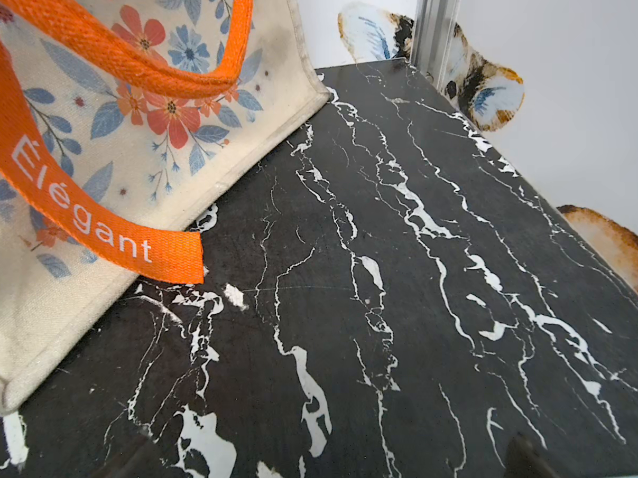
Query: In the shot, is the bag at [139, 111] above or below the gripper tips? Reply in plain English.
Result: The bag at [139, 111] appears above the gripper tips in the shot.
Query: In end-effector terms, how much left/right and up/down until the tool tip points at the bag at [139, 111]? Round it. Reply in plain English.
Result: Go 0.12 m to the left and 0.06 m up.
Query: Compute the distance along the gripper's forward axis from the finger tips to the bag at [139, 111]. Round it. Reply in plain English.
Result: 0.17 m.
